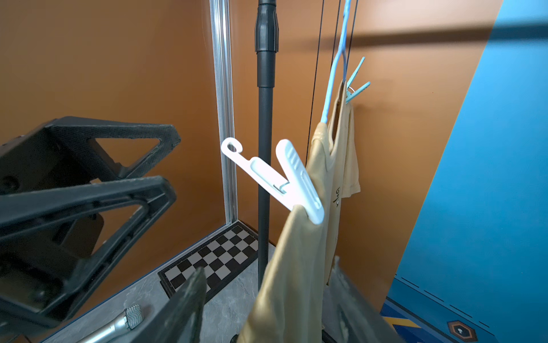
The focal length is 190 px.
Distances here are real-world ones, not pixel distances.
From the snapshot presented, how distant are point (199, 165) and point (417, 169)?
2.061 ft

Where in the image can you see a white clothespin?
[285, 180]

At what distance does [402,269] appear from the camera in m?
0.457

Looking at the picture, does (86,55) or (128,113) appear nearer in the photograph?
(86,55)

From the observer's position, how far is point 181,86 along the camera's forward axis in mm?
575

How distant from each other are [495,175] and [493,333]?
0.988 feet

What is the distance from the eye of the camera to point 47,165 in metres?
0.124

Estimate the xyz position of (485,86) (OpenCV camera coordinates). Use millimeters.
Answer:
(336, -116, 296)

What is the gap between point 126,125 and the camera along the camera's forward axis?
0.143 metres

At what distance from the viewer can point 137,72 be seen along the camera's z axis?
488 millimetres

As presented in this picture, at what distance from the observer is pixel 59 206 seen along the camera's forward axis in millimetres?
79

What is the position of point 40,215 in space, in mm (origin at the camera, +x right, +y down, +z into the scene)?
(-91, 18, 77)

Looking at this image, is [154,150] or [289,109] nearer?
[154,150]

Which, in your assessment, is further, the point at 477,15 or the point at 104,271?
the point at 477,15

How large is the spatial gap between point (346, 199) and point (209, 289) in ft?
1.467

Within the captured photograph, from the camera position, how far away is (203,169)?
2.324ft

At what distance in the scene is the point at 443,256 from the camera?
39.4cm

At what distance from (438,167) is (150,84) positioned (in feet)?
2.259
